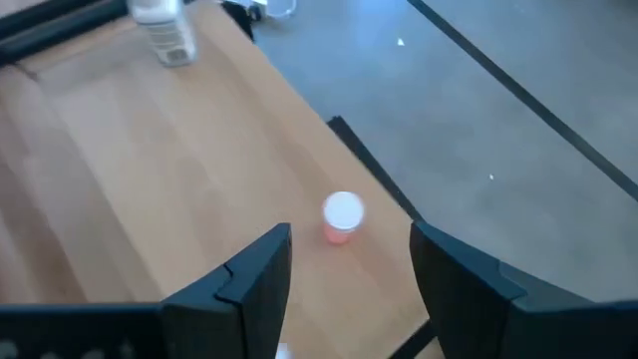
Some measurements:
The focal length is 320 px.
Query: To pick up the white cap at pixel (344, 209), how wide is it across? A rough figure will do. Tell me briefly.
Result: 3 centimetres
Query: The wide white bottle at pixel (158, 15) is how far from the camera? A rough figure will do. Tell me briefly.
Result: Around 28 centimetres.
